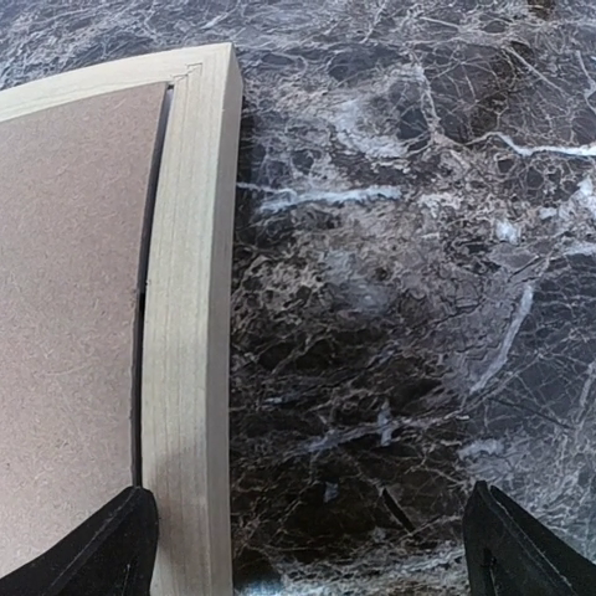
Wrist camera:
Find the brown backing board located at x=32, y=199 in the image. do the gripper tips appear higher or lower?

Lower.

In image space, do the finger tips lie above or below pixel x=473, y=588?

Above.

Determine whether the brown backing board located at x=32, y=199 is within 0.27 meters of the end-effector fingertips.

Yes.

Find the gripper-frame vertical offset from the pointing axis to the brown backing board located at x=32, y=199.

Up by 0.065 meters.

